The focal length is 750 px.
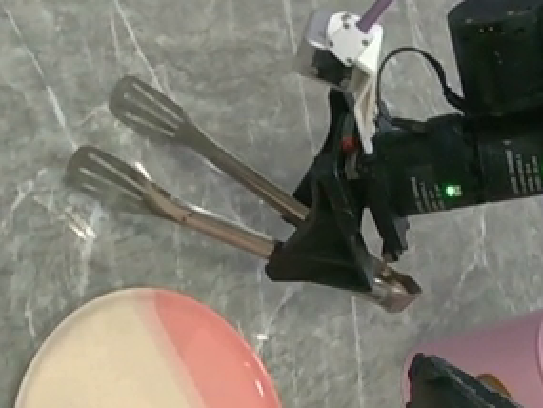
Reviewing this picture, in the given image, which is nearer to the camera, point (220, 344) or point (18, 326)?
point (18, 326)

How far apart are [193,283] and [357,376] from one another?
174mm

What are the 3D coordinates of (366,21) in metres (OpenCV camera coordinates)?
(0.055, -0.105, 0.453)

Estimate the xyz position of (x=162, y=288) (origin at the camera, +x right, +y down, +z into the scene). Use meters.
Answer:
(-0.075, 0.059, 0.511)

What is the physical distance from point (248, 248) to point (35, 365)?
0.177 meters

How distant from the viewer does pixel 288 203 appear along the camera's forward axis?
0.564 m

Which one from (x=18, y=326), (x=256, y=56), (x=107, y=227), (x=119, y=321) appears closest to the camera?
(x=18, y=326)

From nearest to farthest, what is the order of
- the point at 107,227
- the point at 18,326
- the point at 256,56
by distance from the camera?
the point at 18,326, the point at 107,227, the point at 256,56

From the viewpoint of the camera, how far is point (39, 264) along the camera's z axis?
474mm

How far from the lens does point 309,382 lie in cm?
58.8

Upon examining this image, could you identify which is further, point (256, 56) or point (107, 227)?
point (256, 56)

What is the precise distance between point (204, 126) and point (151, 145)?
2.39 inches

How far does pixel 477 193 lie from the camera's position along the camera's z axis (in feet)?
1.502

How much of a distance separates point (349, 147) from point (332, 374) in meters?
0.229

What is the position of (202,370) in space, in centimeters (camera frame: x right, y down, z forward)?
(-4.8, 11.7, 51.6)

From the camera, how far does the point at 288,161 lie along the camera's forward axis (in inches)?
26.38

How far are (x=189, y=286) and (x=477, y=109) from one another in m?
0.236

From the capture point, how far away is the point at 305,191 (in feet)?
1.804

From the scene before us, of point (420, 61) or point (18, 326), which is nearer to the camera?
point (18, 326)

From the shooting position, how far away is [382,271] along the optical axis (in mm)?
513

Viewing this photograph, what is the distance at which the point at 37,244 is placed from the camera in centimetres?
47.8

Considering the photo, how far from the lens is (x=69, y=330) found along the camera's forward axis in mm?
457

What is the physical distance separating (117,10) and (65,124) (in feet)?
0.408
